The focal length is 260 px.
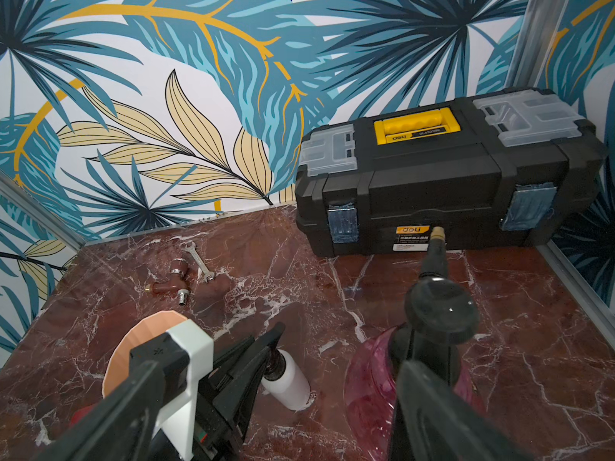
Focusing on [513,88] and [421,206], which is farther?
[513,88]

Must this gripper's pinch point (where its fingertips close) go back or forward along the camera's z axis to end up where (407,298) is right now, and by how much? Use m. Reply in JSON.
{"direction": "forward", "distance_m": 0.054}

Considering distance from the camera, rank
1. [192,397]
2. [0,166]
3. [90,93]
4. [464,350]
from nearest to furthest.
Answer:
1. [192,397]
2. [464,350]
3. [90,93]
4. [0,166]

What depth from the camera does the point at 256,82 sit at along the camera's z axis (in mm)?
506

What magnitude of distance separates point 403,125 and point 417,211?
146 millimetres

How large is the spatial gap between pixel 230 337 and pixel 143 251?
401 millimetres

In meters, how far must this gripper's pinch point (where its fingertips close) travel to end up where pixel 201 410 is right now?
0.162

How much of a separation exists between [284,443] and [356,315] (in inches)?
8.17

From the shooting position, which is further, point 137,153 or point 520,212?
point 137,153

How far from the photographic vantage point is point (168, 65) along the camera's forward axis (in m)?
0.472

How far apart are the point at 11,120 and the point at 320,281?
76.9cm

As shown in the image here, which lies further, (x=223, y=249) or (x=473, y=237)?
(x=223, y=249)

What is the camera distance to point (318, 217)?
0.447 m

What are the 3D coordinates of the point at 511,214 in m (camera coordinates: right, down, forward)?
(0.293, -0.022, 0.413)

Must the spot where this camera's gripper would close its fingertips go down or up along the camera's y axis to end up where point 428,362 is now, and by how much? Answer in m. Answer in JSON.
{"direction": "down", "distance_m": 0.023}

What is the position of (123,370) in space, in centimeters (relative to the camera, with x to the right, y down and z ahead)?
(-27.7, 19.7, 36.4)

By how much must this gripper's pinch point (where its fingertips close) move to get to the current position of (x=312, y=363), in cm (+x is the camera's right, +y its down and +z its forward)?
(1.6, 15.1, 33.0)

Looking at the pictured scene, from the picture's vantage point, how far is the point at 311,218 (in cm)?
45.4

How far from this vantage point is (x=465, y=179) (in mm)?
385

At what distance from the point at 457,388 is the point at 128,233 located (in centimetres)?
88.6

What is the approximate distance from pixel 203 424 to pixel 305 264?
36.6 cm

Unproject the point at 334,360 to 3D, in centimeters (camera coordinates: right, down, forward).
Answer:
(4.0, 19.3, 42.2)

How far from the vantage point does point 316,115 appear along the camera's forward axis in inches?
22.00

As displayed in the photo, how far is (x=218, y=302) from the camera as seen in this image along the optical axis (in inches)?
20.85

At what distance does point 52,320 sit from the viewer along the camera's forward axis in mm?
586

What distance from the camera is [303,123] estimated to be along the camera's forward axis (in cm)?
56.9

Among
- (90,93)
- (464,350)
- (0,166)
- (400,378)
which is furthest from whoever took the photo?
(0,166)
